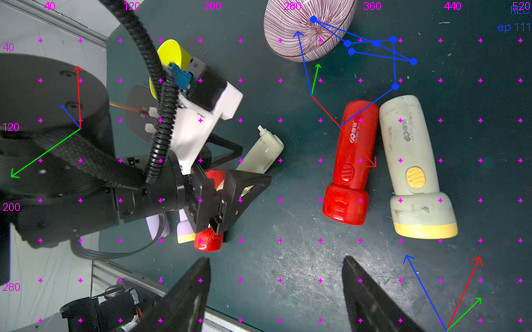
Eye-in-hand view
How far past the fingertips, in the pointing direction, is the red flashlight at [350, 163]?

0.110m

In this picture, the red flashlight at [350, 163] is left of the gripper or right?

right

